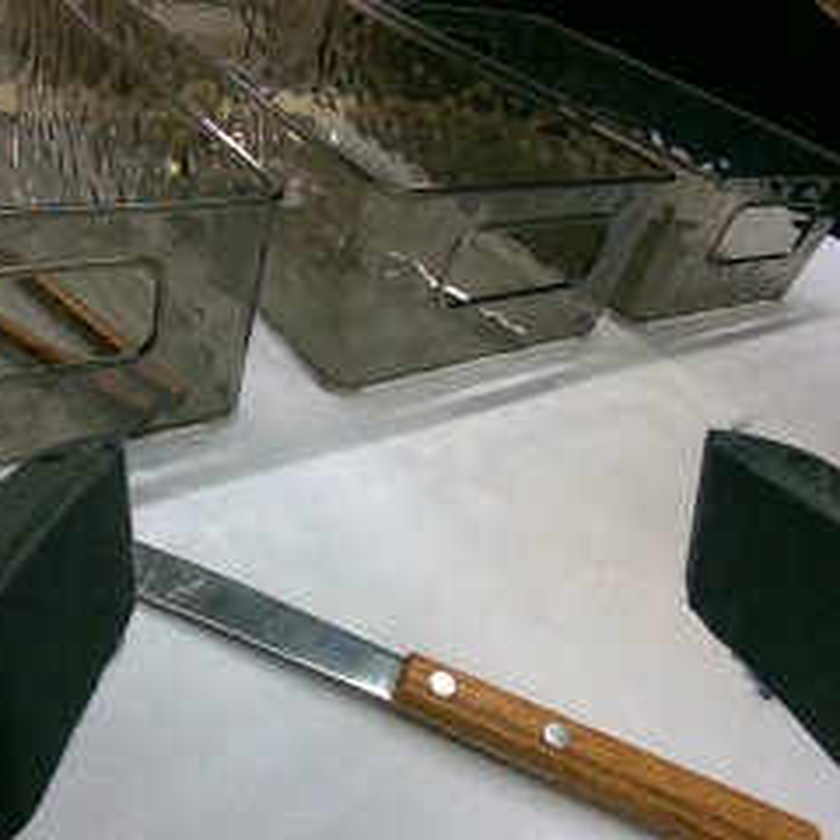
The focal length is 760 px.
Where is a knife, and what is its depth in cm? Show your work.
Pixel: (670, 799)
Edges: (456, 739), (481, 681)
Size in pixels = √((481 - 456)² + (739 - 681)²) = 63 px
Physical size ≈ 1.4 cm
Distance = focal length × physical size / size in pixels = 760 × 1.4 / 63 = 16.9 cm
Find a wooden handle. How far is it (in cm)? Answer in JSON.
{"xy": [593, 764], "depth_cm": 16.4}
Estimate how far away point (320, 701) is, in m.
0.17
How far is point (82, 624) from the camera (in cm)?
8.1
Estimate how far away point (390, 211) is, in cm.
22.4
